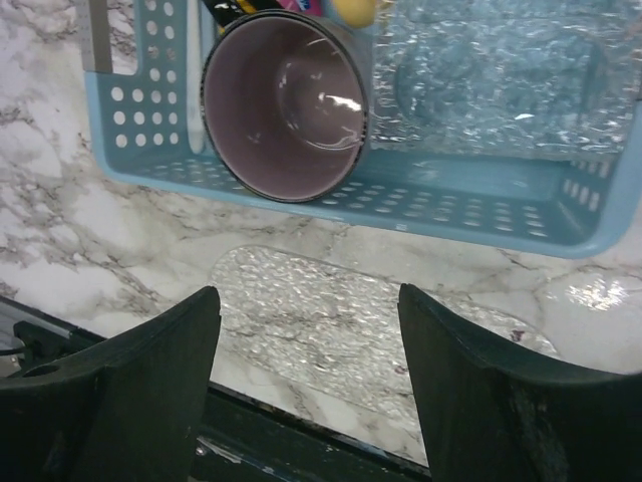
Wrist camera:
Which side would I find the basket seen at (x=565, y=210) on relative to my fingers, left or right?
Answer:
right
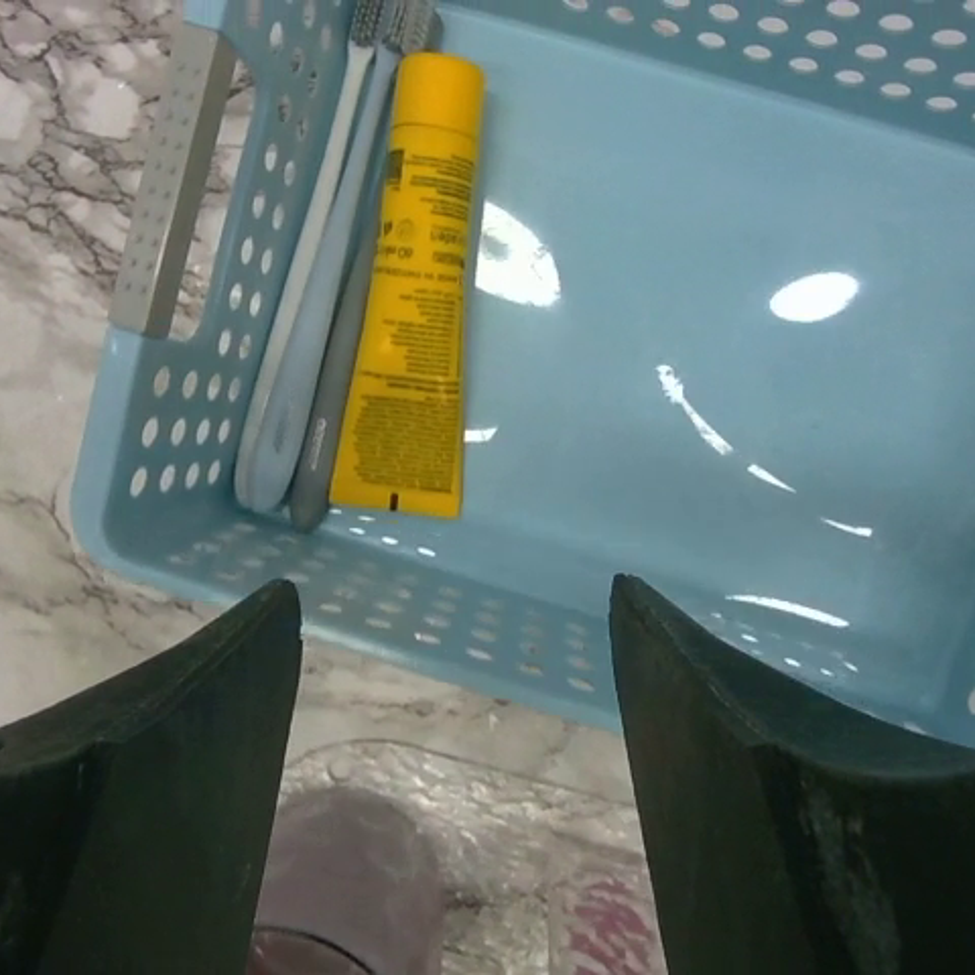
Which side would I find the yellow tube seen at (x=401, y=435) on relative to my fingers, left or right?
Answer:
left
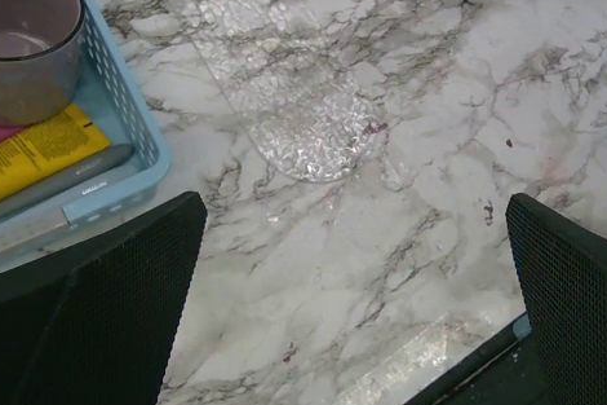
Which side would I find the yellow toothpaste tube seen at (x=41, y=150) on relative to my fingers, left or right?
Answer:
left
